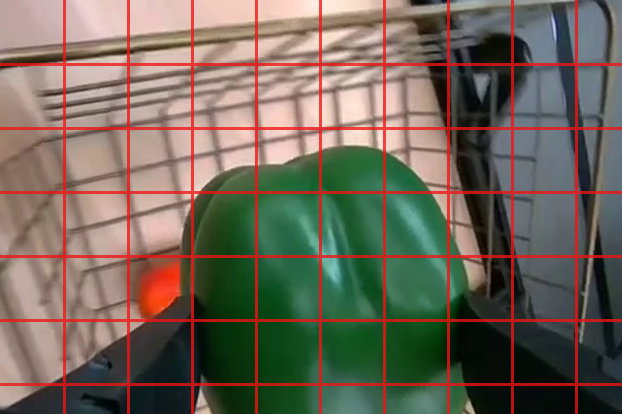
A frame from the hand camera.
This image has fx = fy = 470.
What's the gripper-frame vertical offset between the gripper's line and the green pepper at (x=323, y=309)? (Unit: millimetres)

10 up

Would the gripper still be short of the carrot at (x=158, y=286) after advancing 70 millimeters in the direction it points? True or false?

true

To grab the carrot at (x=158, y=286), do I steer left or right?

left

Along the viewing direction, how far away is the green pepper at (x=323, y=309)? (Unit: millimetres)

94

